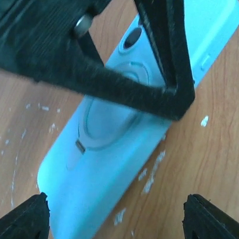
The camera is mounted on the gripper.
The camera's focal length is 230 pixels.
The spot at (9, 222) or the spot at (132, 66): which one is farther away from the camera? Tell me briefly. The spot at (132, 66) is further away.
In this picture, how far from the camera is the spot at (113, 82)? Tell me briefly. It's 7.1 cm away.
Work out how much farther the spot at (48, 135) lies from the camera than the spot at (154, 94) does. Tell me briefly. Something like 13.9 cm.
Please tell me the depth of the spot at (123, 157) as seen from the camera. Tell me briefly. 10.6 cm or so.
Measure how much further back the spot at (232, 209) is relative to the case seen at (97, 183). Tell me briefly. Close to 2.6 cm.
